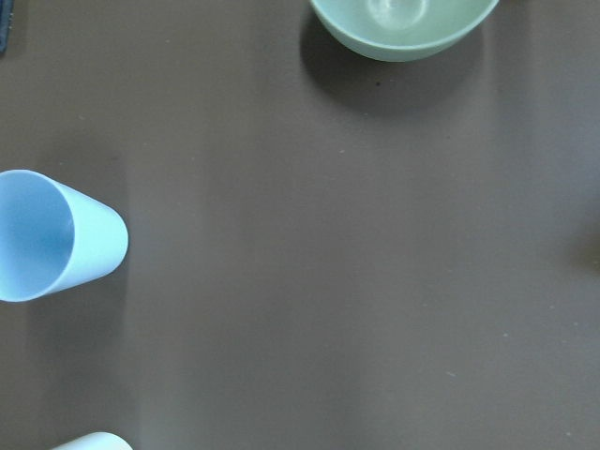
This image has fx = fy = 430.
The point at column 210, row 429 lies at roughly 312 mm from the camera.
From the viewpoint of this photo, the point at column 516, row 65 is 318 mm away.
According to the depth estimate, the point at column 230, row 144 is 332 mm from the camera.
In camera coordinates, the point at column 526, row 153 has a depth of 311 mm.
